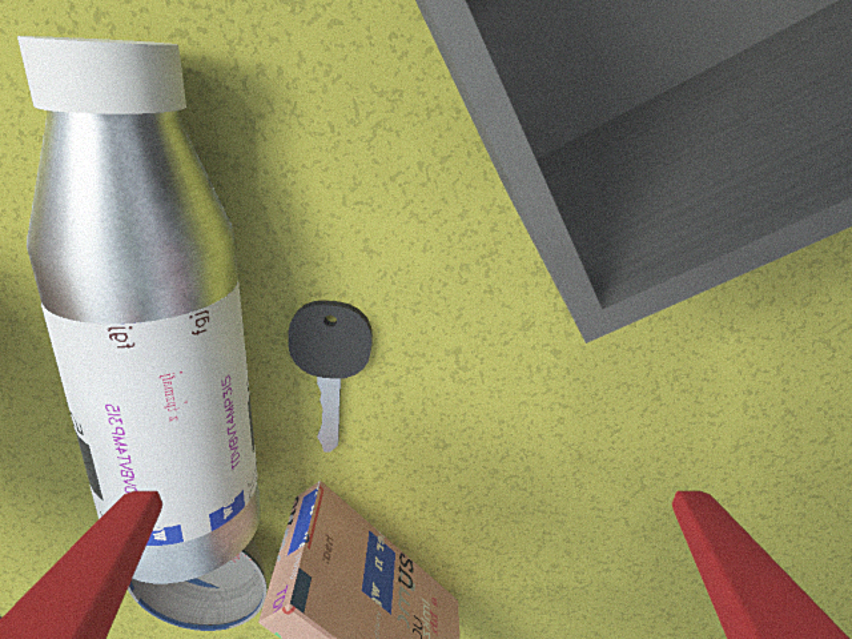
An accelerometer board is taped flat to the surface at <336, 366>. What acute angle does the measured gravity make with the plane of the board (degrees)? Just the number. 90
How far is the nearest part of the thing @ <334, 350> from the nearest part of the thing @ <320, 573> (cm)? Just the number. 1.5
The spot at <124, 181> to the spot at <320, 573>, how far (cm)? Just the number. 12.4
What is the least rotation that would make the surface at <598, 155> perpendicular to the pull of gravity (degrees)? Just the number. 90
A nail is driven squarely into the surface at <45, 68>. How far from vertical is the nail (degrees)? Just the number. 18
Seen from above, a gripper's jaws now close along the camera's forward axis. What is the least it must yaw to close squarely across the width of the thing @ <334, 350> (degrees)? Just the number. 84
